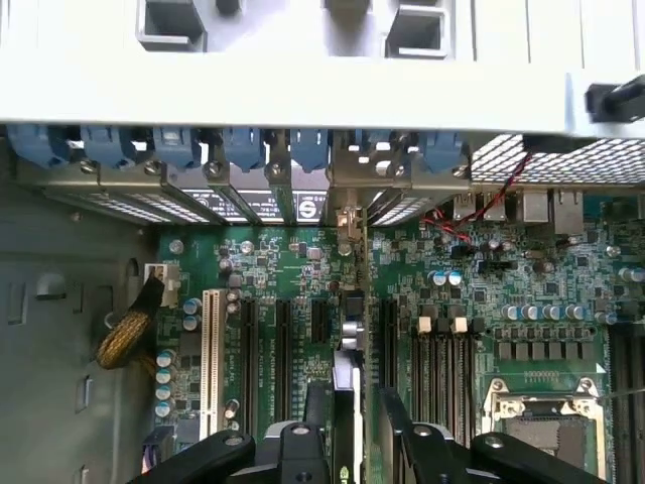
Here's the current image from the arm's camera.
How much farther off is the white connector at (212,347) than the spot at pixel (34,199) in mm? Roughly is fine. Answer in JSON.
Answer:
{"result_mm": 87}
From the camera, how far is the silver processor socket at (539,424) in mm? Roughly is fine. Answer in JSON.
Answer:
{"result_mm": 236}
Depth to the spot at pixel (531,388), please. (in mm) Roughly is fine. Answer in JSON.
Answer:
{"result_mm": 238}
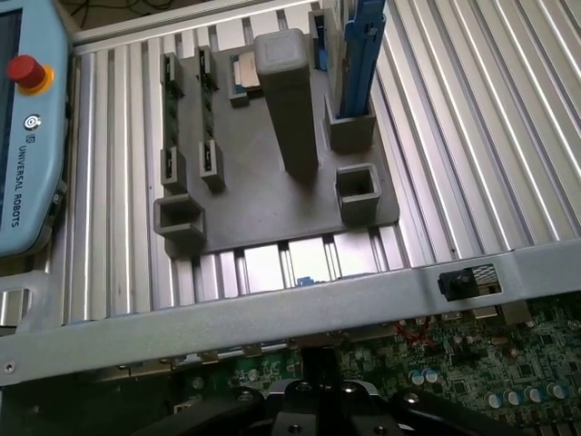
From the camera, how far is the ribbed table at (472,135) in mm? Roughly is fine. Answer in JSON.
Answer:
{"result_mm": 329}
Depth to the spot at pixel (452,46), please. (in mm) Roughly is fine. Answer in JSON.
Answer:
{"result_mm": 364}
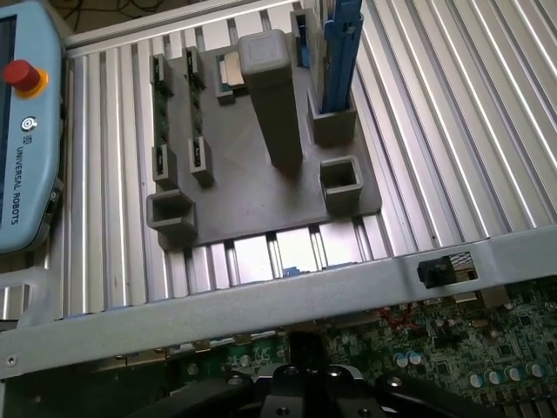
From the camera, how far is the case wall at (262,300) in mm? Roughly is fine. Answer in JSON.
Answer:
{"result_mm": 124}
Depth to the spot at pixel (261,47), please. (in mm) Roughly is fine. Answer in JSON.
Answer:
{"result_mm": 199}
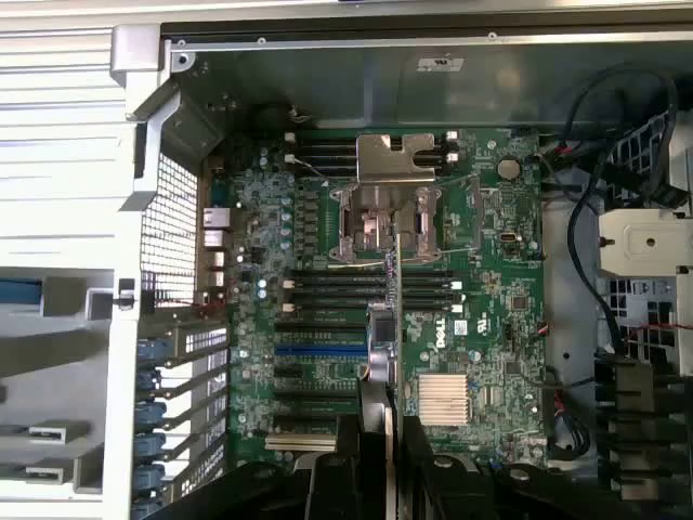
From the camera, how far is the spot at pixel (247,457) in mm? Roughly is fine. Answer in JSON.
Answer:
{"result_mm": 385}
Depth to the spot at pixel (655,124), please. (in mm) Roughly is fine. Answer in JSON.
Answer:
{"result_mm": 324}
